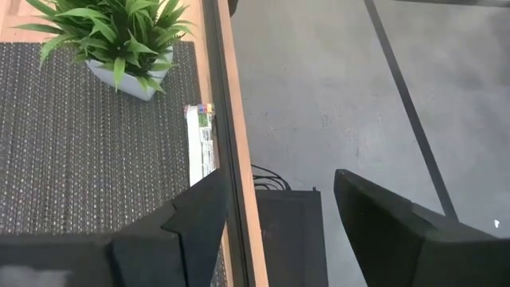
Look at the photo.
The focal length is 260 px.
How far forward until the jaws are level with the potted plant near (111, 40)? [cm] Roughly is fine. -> 14 cm
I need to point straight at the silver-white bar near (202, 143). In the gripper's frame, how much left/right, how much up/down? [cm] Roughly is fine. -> left: 7 cm and down: 5 cm
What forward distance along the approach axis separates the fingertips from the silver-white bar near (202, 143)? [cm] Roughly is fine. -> 19 cm
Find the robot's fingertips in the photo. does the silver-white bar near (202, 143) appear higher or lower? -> higher
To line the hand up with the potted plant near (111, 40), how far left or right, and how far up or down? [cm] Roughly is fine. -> left: 13 cm and up: 6 cm
